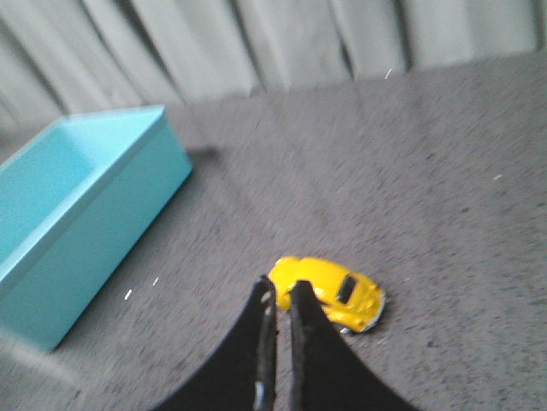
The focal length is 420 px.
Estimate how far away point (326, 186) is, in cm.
47.9
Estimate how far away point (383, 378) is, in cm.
30.1
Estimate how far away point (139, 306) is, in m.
0.440
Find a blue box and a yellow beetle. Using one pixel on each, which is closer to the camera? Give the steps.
Blue box: at (111, 186), depth ≈ 48.2 cm
Yellow beetle: at (352, 300), depth ≈ 32.3 cm
Depths: 32.3 < 48.2
Answer: yellow beetle
